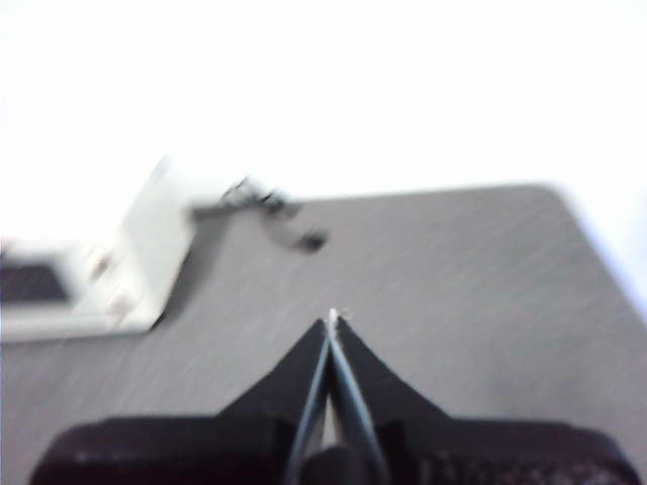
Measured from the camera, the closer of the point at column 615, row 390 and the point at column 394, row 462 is the point at column 394, row 462.
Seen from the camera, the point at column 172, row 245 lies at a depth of 0.721 meters.
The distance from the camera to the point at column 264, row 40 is 0.760 meters.
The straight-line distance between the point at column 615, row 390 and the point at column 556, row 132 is 0.502 meters.
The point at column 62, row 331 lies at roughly 0.698 meters from the camera.
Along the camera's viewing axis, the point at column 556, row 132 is 0.862 meters out.
